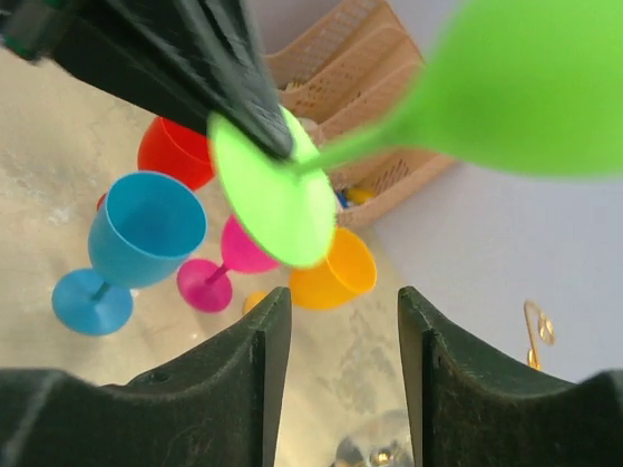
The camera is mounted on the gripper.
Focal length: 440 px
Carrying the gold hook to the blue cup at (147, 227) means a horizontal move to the left in the frame.
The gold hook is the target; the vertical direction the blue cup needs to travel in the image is down.
